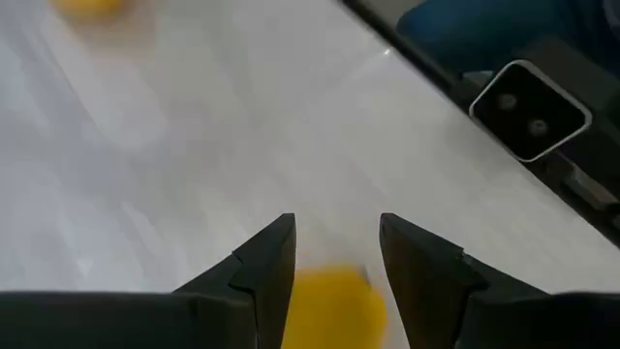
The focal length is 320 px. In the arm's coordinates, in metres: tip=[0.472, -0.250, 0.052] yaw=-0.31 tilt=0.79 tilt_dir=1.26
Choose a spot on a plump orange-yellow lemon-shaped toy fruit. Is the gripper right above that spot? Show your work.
Plump orange-yellow lemon-shaped toy fruit: at (336, 319)
Spot straight below the gripper: (334, 258)
Error right in the picture ≈ 0.000 m
Error up in the picture ≈ -0.026 m
Picture right, in the arm's axes = (cos(yaw), sin(yaw)) = (cos(-0.31), sin(-0.31)) = (0.952, -0.305)
Picture up, in the arm's axes = (-sin(yaw), cos(yaw)) = (0.305, 0.952)
Move = error right × picture right + error up × picture up = 0.000 × (0.952, -0.305) + (-0.026) × (0.305, 0.952) = (-0.008, -0.025) m
Target = tip + move = (0.472, -0.250) + (-0.008, -0.025) = (0.464, -0.275) m
Distance to move = √((-0.008)² + (-0.025)²) = 0.026 m
Lined up (within 0.02 m)? 0.026 ≥ 0.02, so no
